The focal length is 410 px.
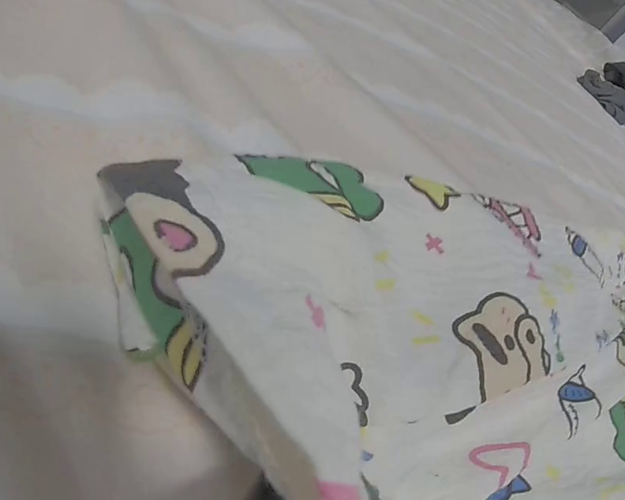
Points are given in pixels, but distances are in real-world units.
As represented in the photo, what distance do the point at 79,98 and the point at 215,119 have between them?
49 mm

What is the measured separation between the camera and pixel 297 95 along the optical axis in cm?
17.5

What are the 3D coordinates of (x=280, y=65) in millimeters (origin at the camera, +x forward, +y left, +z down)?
(181, 15, -86)

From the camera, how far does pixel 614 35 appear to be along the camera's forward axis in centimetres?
131.1

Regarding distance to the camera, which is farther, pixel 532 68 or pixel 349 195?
pixel 532 68

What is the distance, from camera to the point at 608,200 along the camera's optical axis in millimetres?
324

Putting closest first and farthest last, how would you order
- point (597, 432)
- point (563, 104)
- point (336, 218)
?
point (336, 218), point (597, 432), point (563, 104)

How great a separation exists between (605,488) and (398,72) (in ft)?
0.796

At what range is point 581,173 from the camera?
319mm

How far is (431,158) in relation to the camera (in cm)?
19.5

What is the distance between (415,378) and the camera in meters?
0.102

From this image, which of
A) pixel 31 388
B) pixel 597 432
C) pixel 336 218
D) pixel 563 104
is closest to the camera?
pixel 31 388

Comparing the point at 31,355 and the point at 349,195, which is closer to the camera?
the point at 31,355

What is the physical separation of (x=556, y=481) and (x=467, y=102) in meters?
0.238

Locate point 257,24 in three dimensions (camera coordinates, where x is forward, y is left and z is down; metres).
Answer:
(0.191, 0.028, -0.115)

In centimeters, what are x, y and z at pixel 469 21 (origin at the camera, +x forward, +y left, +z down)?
(40.9, -17.7, -25.9)

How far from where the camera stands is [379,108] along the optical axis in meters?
0.198

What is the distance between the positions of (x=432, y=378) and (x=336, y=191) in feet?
0.192

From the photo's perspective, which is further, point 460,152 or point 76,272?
point 460,152

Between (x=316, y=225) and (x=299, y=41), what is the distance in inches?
5.46

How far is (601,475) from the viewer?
0.128m

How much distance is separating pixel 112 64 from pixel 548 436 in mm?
206

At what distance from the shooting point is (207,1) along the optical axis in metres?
0.185
